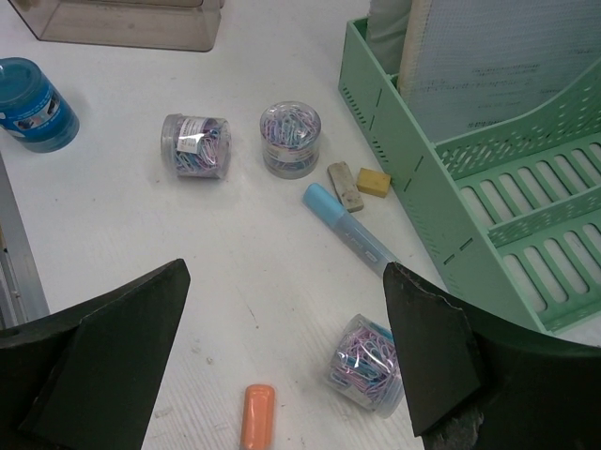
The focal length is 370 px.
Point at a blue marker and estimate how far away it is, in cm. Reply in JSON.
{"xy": [317, 199], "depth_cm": 35.5}
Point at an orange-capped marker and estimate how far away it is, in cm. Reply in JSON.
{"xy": [259, 402], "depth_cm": 28.3}
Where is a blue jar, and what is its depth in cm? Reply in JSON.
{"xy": [36, 116], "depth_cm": 35.5}
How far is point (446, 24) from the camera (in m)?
0.285
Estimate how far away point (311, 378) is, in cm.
30.5
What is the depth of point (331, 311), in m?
0.329
